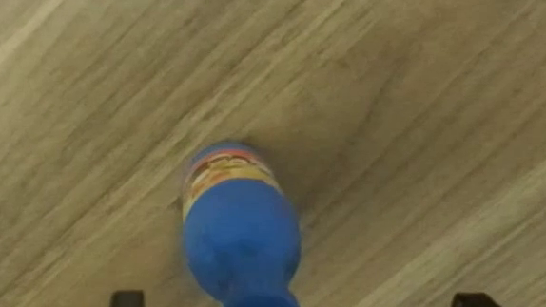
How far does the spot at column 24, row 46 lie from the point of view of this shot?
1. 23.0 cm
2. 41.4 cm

1

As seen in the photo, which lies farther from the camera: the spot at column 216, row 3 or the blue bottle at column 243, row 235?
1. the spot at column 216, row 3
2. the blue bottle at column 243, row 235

1

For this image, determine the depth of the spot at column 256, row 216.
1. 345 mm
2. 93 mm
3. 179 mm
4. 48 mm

3

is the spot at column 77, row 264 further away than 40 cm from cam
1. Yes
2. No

2

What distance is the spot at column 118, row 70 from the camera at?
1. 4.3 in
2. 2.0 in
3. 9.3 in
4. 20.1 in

3

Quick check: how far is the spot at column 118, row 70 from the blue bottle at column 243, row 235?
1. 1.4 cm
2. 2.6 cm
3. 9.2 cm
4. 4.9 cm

3

